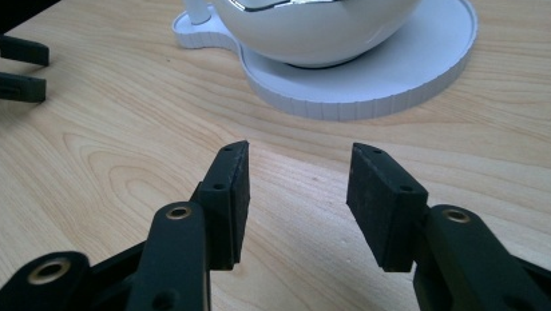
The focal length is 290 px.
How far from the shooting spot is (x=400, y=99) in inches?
6.62

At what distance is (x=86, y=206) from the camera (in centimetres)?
18.6

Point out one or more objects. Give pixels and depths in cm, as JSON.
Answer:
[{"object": "bowl", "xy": [313, 27], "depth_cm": 14.4}]

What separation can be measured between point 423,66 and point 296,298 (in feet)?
0.49

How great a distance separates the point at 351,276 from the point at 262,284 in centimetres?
4.0

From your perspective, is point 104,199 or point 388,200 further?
point 104,199

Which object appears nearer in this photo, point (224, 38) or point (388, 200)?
point (388, 200)

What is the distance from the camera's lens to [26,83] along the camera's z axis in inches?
10.14

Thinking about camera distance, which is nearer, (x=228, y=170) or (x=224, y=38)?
(x=228, y=170)

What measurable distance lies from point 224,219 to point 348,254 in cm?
7.9

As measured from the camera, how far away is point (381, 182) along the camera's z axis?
0.08 m

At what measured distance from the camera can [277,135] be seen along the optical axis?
0.608 ft

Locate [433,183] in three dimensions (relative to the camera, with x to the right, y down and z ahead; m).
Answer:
(0.079, 0.014, 0.143)

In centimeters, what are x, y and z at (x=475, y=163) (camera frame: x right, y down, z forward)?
(10.1, 0.4, 14.5)

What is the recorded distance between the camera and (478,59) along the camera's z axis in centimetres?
18.7

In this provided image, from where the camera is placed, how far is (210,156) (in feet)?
0.61

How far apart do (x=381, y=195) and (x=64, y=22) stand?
1.622 feet

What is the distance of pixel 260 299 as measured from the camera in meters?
0.13
